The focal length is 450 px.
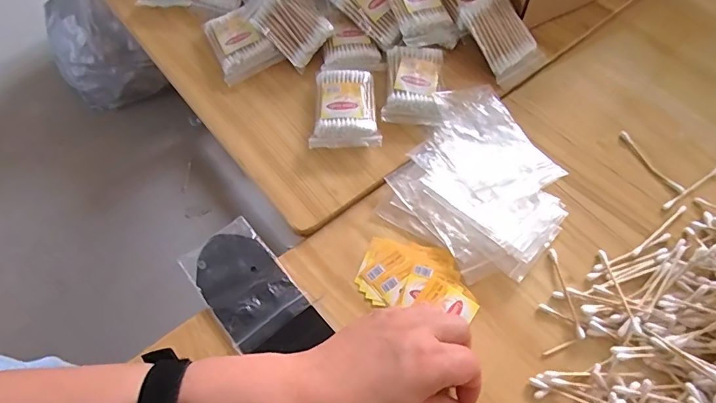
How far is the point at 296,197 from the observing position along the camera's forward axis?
394 millimetres

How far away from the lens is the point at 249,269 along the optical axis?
365mm

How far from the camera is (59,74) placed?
110.5 cm

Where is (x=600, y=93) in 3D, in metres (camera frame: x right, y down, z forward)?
(0.240, -0.106, 0.443)

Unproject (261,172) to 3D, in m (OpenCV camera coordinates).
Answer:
(-0.087, -0.026, 0.404)

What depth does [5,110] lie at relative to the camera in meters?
1.183

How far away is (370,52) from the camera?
0.465 metres

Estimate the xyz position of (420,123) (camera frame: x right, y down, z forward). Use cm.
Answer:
(5.9, -7.3, 42.1)

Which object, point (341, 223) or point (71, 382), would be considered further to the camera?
point (341, 223)

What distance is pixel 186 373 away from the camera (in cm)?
25.5

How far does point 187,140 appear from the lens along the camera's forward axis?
108.9 centimetres

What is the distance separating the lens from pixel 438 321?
29.3 centimetres

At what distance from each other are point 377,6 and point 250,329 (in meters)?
0.335

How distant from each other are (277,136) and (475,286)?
0.721 feet

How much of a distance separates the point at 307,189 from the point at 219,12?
0.841 ft

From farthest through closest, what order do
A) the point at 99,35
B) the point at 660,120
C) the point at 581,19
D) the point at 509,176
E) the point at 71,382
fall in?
the point at 99,35 → the point at 581,19 → the point at 660,120 → the point at 509,176 → the point at 71,382

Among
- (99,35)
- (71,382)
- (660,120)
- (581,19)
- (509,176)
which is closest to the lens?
(71,382)

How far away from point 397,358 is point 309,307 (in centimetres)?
11.0

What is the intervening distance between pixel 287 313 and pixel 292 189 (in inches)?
4.30

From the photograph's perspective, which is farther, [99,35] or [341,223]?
[99,35]

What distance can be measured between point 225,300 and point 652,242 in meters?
0.346

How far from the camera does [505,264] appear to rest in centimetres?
35.7

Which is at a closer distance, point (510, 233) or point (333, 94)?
point (510, 233)
